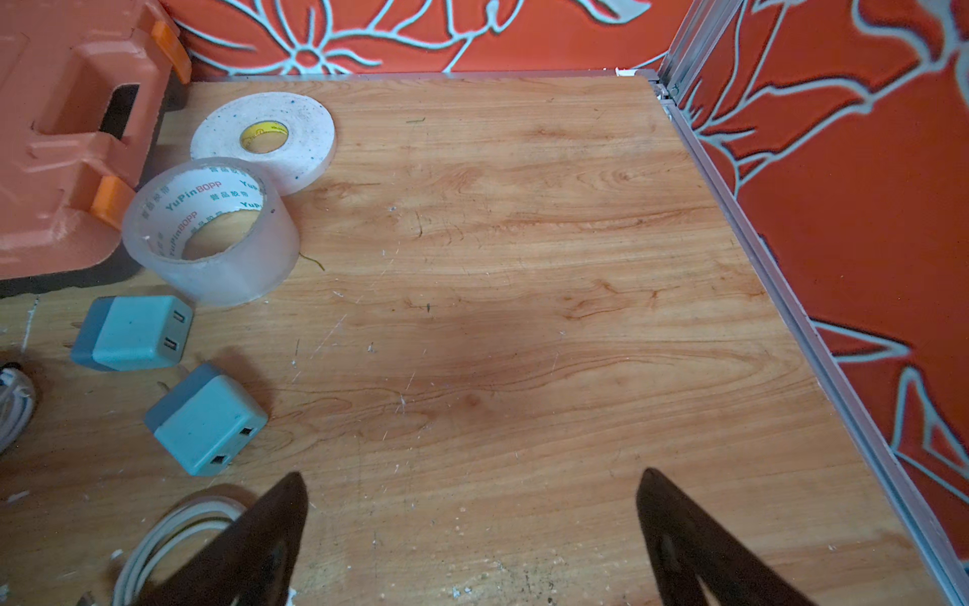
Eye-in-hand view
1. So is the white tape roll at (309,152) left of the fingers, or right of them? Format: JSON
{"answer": "left"}
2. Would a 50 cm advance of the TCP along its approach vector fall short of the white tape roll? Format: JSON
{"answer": false}
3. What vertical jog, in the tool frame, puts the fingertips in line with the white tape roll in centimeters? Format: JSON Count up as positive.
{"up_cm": 6}
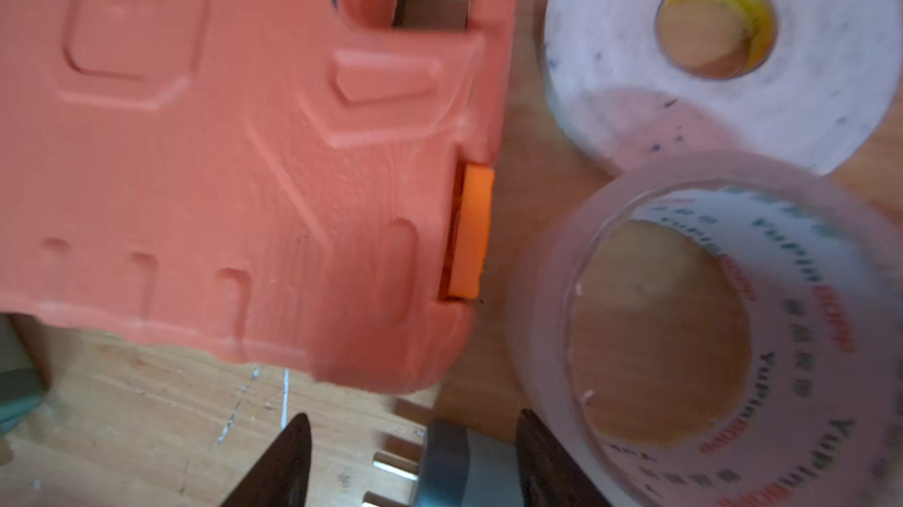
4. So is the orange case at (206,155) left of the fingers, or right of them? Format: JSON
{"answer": "left"}
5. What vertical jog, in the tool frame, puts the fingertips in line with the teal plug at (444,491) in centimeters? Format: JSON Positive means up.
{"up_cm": -2}
